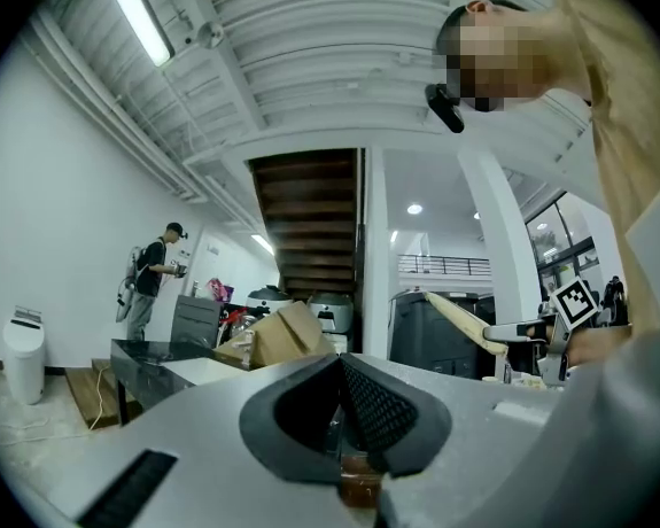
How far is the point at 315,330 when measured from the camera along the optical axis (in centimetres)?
103.9

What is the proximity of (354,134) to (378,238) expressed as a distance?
1.055 m

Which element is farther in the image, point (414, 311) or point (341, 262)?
point (341, 262)

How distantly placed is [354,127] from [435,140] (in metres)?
0.780

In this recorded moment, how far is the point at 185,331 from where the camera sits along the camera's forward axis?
1.091m

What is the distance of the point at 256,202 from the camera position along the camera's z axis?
2.643 meters

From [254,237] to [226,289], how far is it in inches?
90.33

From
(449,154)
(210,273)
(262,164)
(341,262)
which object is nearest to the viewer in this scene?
(449,154)

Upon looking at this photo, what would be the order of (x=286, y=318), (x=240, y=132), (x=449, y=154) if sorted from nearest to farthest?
(x=286, y=318)
(x=449, y=154)
(x=240, y=132)

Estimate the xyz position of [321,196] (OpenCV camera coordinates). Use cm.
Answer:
(-10.7, -85.2, 211.6)

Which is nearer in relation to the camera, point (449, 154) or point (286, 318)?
point (286, 318)

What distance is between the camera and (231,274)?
138.82 inches

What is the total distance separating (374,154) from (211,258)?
322.7cm

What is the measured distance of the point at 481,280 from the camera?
19.748 feet

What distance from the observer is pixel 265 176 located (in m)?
2.027

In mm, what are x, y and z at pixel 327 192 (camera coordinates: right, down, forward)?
(-34, -874, 2022)

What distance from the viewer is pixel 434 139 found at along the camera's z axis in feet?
4.122

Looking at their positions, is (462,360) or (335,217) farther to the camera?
(335,217)

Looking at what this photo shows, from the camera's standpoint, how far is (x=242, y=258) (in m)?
3.923

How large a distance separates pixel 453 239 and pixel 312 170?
7.267 m

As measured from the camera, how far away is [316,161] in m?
1.816

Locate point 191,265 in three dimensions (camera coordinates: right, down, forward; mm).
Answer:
(-2352, 27, 2532)

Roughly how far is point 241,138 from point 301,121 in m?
0.643
